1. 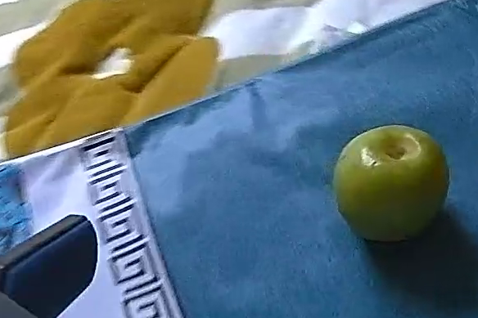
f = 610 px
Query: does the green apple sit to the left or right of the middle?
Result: right
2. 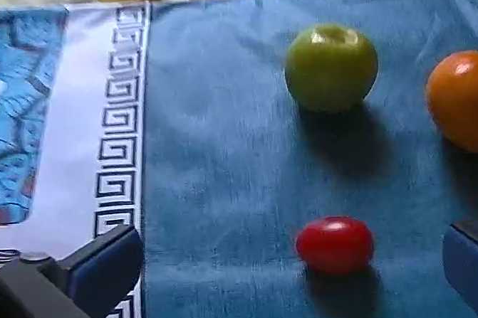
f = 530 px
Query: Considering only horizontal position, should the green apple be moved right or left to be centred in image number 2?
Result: left
